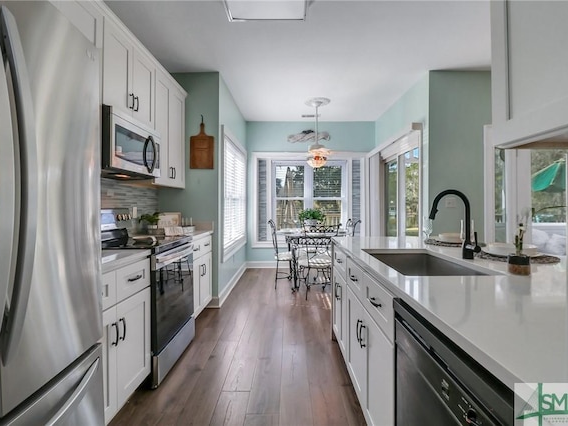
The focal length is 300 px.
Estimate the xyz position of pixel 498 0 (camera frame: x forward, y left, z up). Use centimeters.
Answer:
(97, -73, 72)

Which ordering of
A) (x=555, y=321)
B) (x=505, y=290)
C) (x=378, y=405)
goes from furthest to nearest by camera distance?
(x=378, y=405) → (x=505, y=290) → (x=555, y=321)

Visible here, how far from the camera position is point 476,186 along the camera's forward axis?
343 cm

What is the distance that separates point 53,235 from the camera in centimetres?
93

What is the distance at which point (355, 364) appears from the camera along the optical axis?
1.69m

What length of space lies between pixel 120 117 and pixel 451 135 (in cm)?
340

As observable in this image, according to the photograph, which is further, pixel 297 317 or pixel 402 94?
pixel 402 94

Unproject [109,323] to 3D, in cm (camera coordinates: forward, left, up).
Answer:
(153, 88, -56)

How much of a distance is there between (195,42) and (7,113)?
2573 mm

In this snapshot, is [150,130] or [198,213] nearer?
[150,130]

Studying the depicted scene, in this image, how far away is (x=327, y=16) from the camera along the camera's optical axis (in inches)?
95.7

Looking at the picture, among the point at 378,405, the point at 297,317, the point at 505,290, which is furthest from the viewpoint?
the point at 297,317

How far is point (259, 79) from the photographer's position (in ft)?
12.1

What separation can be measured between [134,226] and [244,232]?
2.55 meters

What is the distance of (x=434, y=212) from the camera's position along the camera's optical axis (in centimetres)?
171

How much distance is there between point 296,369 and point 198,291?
129 cm

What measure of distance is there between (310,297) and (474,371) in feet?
10.9

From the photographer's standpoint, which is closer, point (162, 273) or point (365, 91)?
point (162, 273)

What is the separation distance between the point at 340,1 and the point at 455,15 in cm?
99

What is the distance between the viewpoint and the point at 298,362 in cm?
223

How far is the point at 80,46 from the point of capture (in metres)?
1.06

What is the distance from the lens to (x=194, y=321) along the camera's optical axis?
284 cm

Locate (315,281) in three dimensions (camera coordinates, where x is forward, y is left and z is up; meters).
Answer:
(4.57, -0.50, -1.06)
